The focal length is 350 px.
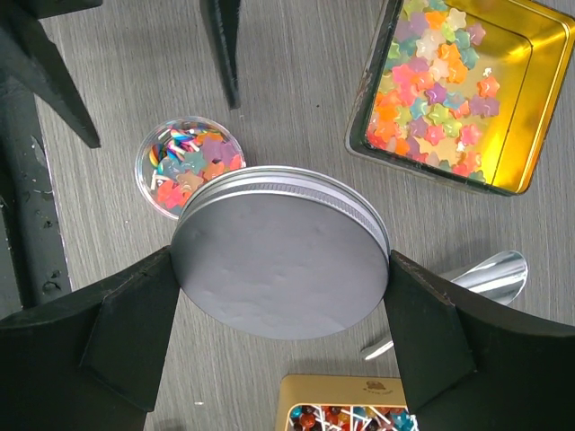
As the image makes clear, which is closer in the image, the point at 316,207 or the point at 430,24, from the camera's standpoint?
the point at 316,207

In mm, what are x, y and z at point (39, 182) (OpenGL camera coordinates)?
(-230, 30, -322)

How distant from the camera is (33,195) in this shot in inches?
12.70

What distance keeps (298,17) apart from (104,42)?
0.176 metres

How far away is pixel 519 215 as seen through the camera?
1.267 feet

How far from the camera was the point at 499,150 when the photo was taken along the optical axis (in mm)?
363

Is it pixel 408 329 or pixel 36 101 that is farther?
pixel 36 101

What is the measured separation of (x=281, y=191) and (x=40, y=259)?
32.2cm

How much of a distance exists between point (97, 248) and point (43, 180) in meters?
0.081

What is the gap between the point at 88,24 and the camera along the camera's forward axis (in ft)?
0.988

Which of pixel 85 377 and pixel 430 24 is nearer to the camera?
pixel 85 377

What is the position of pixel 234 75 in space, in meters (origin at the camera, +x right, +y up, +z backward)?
(-0.034, 0.087, -0.218)

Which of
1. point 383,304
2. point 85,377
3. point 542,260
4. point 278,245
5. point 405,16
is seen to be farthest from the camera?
point 542,260

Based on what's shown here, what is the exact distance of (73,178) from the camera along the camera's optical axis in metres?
0.311

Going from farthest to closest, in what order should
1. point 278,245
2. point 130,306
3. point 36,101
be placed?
1. point 36,101
2. point 278,245
3. point 130,306

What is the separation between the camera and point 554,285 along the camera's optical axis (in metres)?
0.402

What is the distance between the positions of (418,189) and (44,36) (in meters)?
0.329

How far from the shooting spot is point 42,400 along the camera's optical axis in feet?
0.215

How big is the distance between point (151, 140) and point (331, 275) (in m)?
0.221

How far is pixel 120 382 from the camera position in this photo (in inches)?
3.70

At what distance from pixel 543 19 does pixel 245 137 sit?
0.298 meters

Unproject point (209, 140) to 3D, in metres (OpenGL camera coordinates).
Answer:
(-0.065, 0.062, -0.291)

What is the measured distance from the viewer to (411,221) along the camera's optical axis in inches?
14.44
